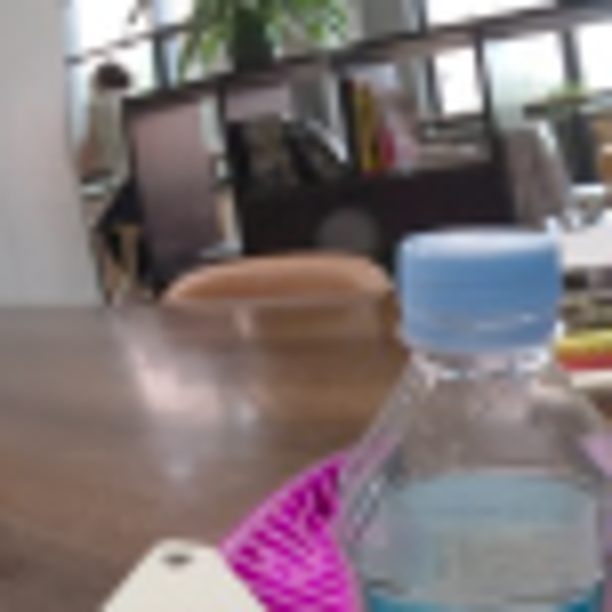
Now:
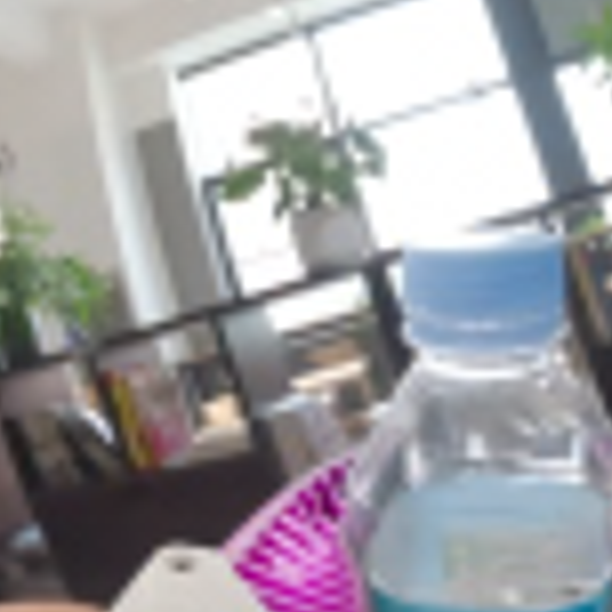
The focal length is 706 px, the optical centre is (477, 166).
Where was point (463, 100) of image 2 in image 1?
out of view
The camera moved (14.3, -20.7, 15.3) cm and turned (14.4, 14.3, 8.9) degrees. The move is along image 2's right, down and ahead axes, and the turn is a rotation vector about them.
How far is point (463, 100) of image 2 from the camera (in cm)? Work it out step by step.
Same point in image 1: out of view, so can't triangulate
Depth ~ 600.0 cm
